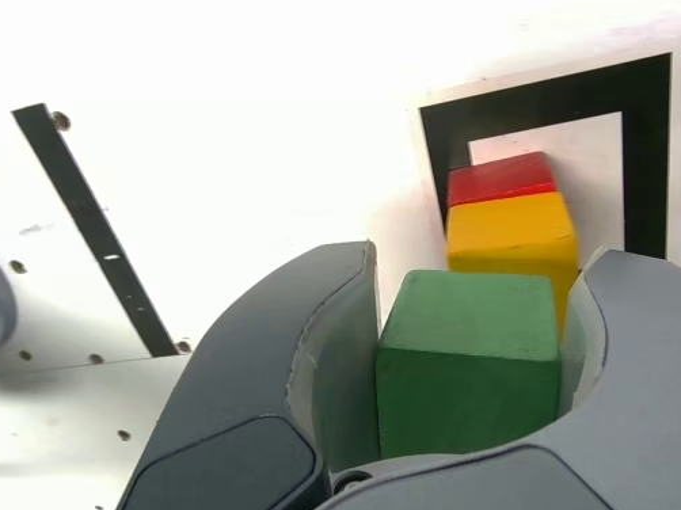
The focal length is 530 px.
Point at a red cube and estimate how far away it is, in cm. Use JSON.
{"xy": [502, 177], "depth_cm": 21.0}
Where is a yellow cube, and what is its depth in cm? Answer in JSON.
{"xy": [510, 232], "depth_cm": 17.3}
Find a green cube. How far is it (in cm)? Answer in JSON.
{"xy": [468, 361], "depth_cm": 11.2}
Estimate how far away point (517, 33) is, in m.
0.20
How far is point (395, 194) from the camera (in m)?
0.24
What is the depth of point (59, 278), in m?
0.30
